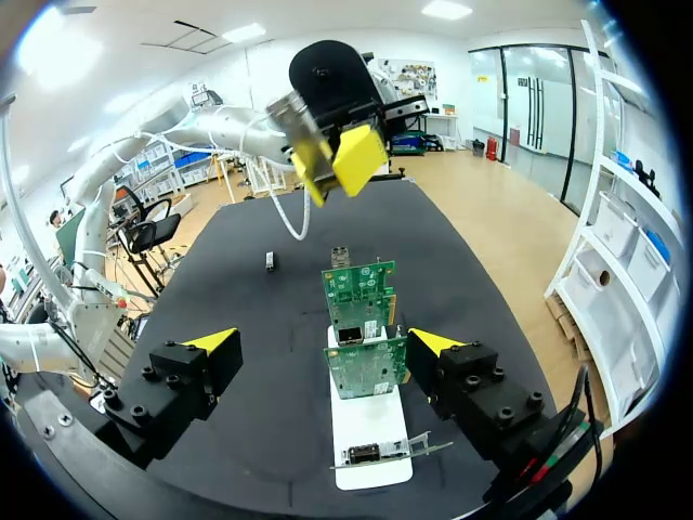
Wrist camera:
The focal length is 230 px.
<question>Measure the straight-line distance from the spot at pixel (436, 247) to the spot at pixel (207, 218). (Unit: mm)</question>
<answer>approx. 2731 mm</answer>
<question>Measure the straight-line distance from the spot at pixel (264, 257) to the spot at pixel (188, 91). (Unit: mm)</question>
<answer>approx. 4323 mm</answer>
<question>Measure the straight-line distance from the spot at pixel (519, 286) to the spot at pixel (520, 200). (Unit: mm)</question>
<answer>approx. 1554 mm</answer>
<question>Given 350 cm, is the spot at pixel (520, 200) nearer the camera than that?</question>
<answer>yes</answer>
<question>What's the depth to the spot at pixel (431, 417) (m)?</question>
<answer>approx. 0.191 m</answer>
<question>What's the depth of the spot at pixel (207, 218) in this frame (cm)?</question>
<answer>approx. 249.4 cm</answer>
